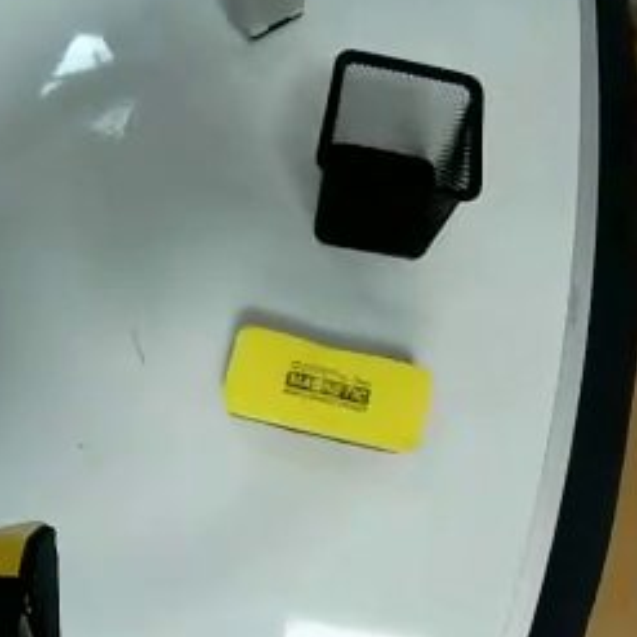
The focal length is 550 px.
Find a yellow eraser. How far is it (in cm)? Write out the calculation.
Location: (284, 380)
Opposite edges: (228, 366), (426, 414)
Apparent size = sqrt((426 - 228)^2 + (414 - 366)^2) = 204 px
True size ≈ 11.0 cm
Depth = focal length * true size / apparent size = 550 * 11.0 / 204 = 29.7 cm
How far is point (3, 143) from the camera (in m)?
0.324
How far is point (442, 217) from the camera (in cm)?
28.3
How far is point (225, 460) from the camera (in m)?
0.295
